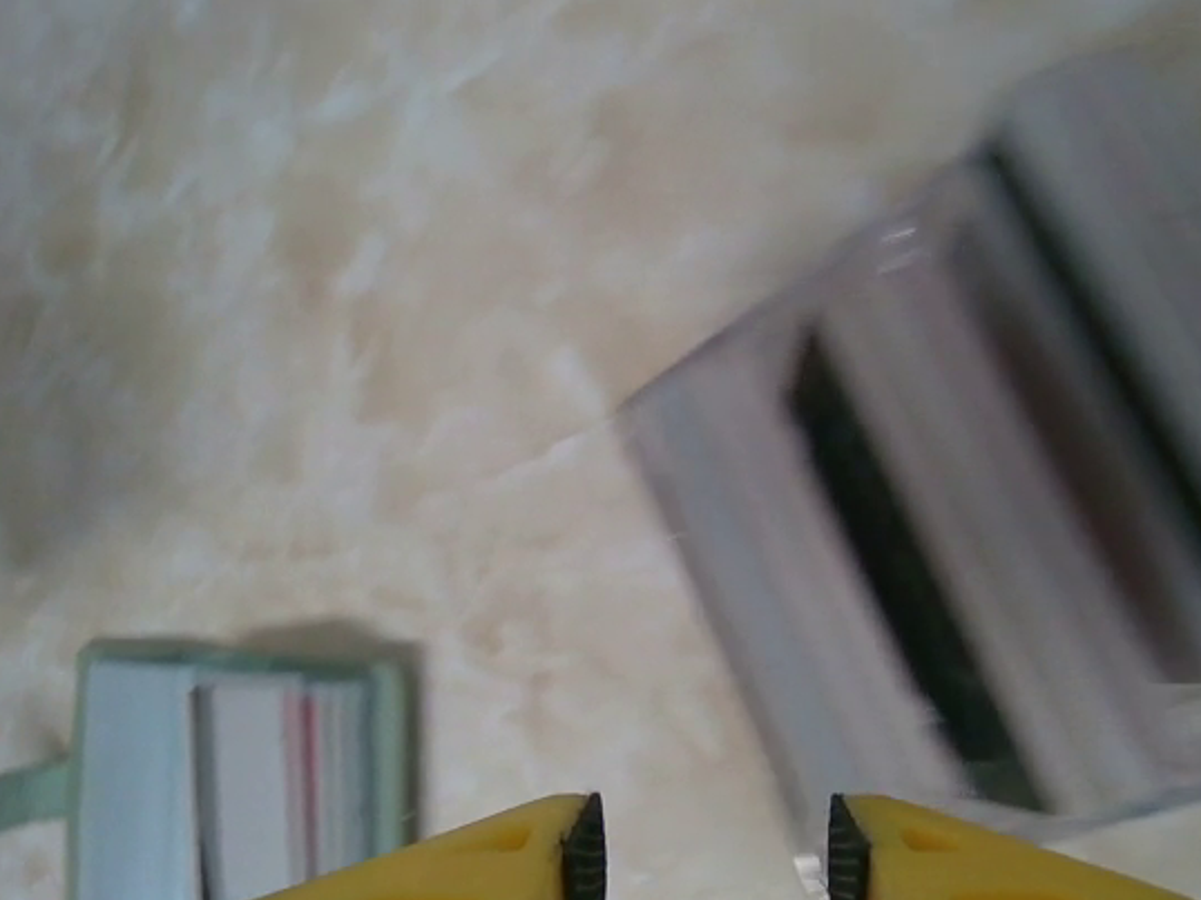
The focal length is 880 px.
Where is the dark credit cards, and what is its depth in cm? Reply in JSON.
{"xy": [882, 530], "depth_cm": 14.3}
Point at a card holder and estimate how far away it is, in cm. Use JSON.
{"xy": [219, 787], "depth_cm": 26.5}
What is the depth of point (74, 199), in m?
0.335
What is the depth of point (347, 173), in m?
0.276
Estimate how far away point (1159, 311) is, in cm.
11.1
